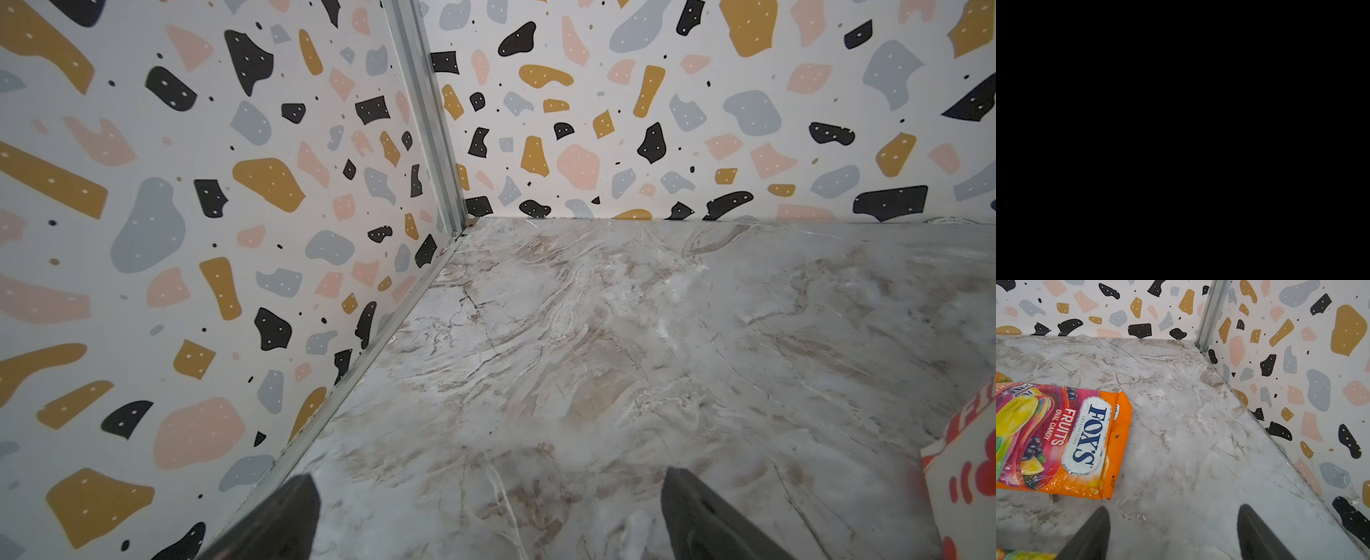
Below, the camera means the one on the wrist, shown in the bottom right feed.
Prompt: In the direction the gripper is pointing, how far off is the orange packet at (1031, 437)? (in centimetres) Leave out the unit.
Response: 9.6

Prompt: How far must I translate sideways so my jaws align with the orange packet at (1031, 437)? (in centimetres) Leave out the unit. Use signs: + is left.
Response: 13.4

